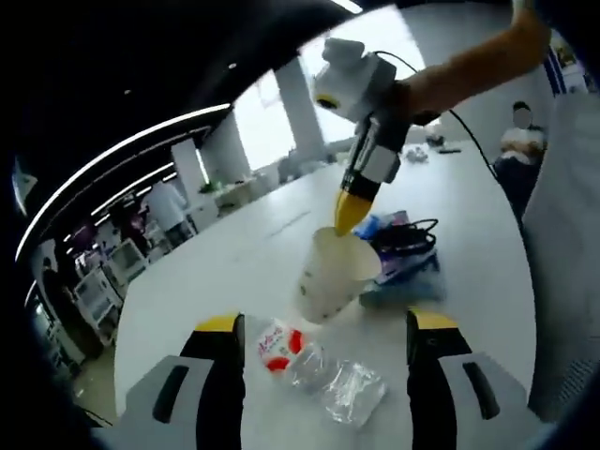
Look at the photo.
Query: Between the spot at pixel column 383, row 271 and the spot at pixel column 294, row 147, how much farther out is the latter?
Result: Approximately 10.1 ft.
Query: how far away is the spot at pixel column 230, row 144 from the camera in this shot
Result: Approximately 14.7 ft.
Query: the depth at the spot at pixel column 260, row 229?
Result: Approximately 2.1 ft.
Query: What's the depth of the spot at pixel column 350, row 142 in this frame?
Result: Approximately 8.8 ft.
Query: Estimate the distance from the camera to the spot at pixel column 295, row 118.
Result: Approximately 9.8 ft.
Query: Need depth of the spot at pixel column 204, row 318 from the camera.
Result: Approximately 0.9 ft.
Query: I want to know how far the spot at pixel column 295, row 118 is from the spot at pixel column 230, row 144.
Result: Approximately 8.1 ft.
